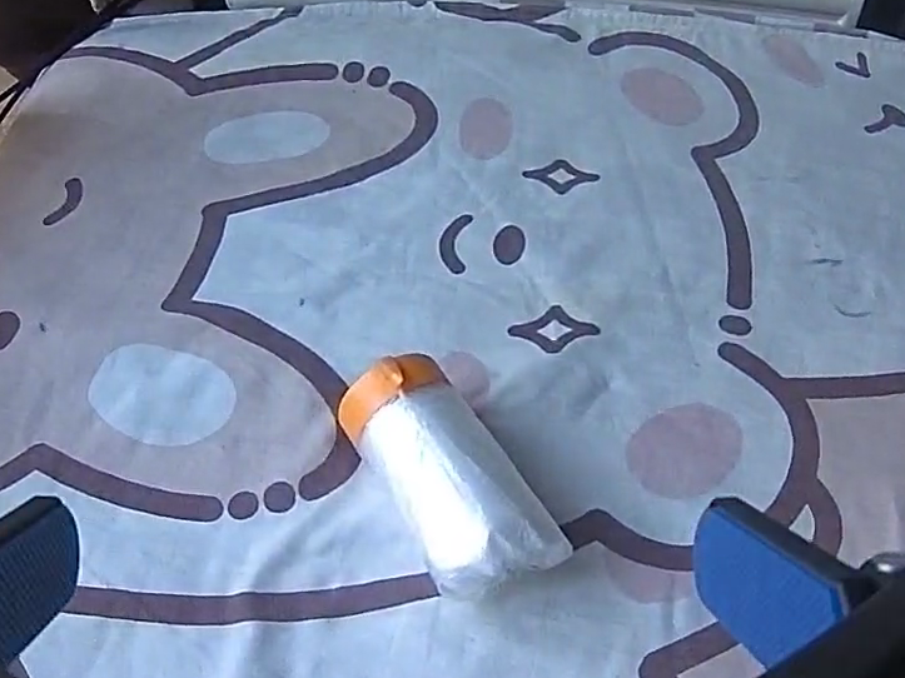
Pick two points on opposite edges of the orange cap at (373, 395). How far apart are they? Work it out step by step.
Physical size: about 4.0 cm
Opposite edges: (338, 420), (430, 357)
Size in pixels = sqrt((430 - 338)^2 + (420 - 357)^2) = 112 px
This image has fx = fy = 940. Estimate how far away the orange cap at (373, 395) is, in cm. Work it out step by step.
Depth = focal length * physical size / size in pixels = 940 * 4.0 / 112 = 33.6 cm
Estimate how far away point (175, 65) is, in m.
0.529
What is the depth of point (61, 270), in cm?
42.9
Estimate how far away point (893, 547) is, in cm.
31.5
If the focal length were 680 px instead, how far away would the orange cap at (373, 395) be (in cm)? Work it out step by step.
Depth = focal length * physical size / size in pixels = 680 * 4.0 / 112 = 24.3 cm
